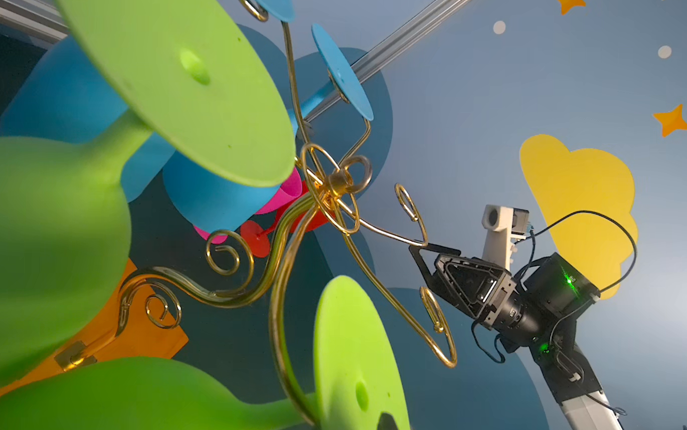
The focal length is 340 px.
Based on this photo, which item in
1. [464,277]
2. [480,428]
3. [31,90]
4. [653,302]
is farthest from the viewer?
[480,428]

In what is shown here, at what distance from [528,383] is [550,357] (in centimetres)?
41.3

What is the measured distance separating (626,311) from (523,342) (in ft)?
1.372

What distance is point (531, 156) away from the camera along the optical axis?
730 millimetres

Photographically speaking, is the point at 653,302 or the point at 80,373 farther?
the point at 653,302

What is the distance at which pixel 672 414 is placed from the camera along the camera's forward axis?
0.645 metres

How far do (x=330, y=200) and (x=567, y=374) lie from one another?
1.346 feet

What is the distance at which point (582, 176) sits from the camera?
69.5 centimetres

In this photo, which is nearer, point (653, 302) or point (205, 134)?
point (205, 134)

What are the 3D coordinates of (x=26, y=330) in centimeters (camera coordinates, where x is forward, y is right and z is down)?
(12.2, -11.3, 3.8)

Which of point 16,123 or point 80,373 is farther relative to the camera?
point 16,123

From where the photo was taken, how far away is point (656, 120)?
648mm

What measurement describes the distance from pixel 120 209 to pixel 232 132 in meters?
0.071

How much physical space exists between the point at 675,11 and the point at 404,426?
895mm

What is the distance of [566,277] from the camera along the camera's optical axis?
0.412 meters

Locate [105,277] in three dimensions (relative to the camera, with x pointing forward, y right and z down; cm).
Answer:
(13.6, -9.4, 2.3)

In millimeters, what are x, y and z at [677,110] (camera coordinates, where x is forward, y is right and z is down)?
(636, 635, -184)

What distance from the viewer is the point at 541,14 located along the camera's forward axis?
0.715 metres

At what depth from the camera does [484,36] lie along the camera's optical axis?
757mm

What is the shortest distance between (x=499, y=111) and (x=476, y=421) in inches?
26.99

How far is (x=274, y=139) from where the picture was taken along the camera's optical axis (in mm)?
110

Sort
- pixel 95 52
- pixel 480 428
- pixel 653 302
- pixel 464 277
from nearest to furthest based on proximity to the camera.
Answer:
pixel 95 52
pixel 464 277
pixel 653 302
pixel 480 428

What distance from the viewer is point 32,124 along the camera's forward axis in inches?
7.68
